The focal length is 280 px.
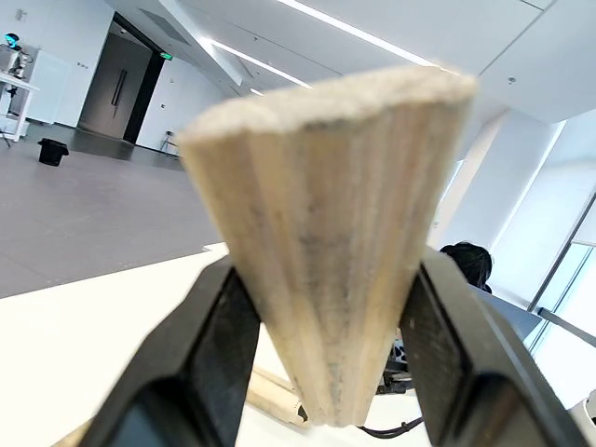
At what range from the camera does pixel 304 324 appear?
0.245ft

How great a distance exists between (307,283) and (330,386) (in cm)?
5.4

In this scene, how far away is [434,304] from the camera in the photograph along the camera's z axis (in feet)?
0.20

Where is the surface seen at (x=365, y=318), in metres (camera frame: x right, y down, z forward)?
(0.014, 0.020, 0.072)

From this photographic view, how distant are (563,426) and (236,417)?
0.07m

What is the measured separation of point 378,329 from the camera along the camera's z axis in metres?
0.08

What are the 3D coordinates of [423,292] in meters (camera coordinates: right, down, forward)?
(0.026, 0.013, 0.065)

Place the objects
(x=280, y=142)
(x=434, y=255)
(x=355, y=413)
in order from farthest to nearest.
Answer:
(x=355, y=413) > (x=434, y=255) > (x=280, y=142)

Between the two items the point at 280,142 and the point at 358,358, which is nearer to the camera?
the point at 280,142

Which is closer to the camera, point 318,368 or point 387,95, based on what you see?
point 387,95

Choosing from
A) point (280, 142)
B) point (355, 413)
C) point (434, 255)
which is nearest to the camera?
point (280, 142)

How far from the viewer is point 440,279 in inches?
2.55

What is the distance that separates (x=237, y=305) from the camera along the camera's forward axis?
0.227 feet

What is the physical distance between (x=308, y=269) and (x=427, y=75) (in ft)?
0.14

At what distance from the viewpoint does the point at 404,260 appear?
0.204 ft

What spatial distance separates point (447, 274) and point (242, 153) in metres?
0.05

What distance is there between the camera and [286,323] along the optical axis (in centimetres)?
7.7

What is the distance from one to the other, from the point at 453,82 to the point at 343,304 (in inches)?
1.93

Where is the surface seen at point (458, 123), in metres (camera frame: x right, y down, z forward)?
(0.025, -0.019, 0.048)

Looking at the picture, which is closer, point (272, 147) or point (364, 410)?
point (272, 147)

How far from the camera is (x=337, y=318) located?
2.79 inches

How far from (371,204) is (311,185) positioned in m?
0.01

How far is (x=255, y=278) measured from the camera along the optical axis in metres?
0.07
